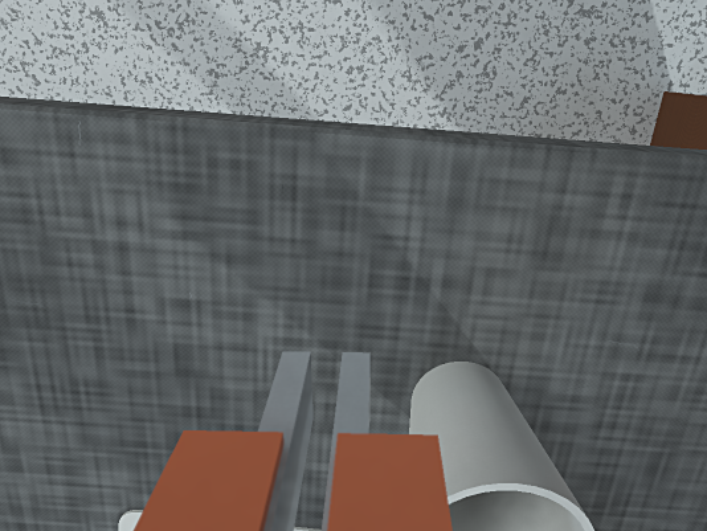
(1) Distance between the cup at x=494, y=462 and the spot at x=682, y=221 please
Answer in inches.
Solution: around 5.4 inches
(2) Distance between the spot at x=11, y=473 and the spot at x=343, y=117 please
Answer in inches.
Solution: around 35.7 inches
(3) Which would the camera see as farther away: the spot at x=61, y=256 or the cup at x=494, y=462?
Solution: the spot at x=61, y=256
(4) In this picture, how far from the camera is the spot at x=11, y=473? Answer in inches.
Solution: around 11.4 inches
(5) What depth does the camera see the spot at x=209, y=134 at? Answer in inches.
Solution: around 8.5 inches
